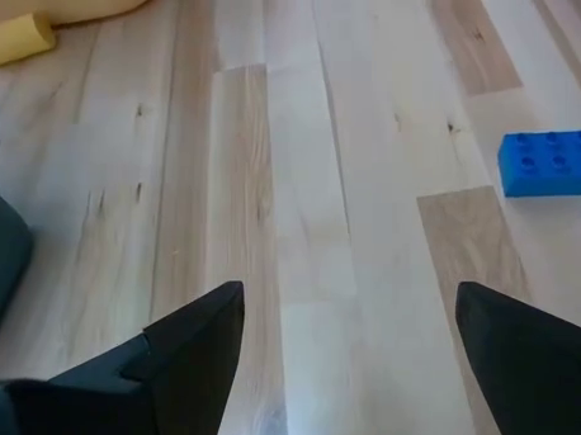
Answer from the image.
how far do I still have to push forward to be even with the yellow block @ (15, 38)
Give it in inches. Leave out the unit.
11.4
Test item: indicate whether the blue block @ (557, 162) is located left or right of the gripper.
right
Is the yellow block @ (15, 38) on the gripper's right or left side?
left
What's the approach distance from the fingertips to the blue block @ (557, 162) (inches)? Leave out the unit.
5.1
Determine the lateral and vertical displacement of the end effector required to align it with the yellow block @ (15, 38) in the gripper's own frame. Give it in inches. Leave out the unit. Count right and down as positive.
[-10.7, -3.7]
